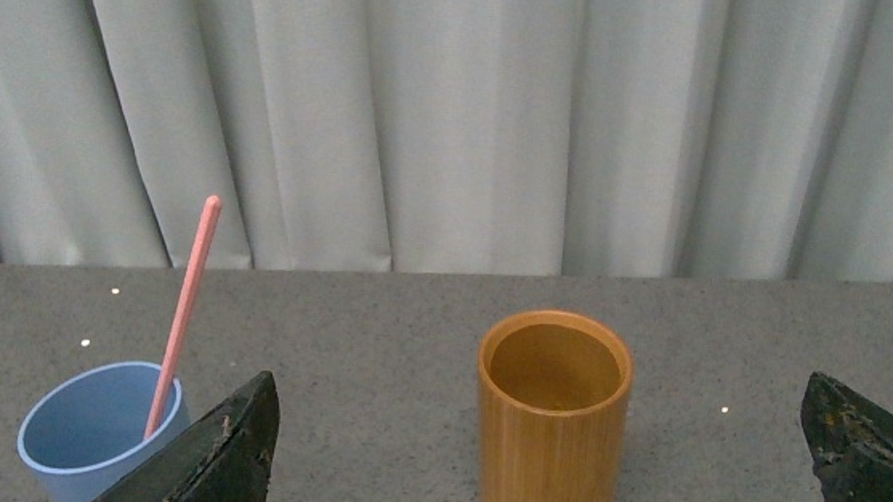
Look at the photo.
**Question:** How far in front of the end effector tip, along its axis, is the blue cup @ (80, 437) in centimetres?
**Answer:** 17.3 cm

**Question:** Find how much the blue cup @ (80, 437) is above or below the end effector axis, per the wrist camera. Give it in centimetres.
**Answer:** down by 19.7 cm

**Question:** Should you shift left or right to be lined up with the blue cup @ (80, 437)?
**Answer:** left

